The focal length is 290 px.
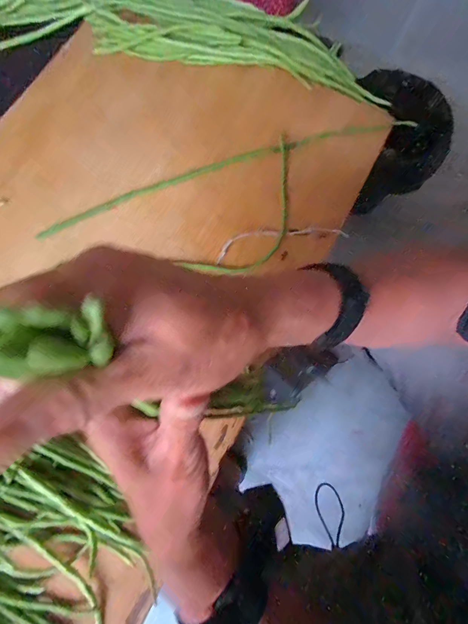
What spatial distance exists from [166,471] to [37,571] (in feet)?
0.85

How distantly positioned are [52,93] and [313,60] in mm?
388

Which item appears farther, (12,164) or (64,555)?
(12,164)

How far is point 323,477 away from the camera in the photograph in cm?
80.3

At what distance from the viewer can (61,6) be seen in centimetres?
45.8

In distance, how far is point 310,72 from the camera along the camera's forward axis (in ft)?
1.42

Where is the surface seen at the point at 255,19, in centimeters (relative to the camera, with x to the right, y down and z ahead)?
(3.2, -44.1, 43.9)

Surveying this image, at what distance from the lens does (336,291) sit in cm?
18.8

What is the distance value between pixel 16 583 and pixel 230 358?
367 millimetres

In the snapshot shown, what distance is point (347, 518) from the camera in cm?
76.1

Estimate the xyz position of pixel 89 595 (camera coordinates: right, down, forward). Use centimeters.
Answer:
(-14.7, 28.9, 29.7)

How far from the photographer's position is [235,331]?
0.14 metres

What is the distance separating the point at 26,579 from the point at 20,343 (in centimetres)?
36.5

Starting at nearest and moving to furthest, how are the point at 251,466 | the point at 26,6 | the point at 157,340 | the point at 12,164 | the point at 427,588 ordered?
the point at 157,340, the point at 427,588, the point at 12,164, the point at 26,6, the point at 251,466

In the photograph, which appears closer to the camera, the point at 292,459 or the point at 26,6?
the point at 26,6

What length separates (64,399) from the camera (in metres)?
0.11

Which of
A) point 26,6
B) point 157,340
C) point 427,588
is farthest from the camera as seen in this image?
point 26,6

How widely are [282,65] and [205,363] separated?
480 millimetres

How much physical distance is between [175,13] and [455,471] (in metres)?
0.74

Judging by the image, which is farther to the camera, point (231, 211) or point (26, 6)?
point (26, 6)

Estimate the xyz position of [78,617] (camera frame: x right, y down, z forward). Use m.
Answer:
(-0.159, 0.311, 0.298)

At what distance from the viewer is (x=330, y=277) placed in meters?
0.19

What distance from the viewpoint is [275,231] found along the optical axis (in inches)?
15.15
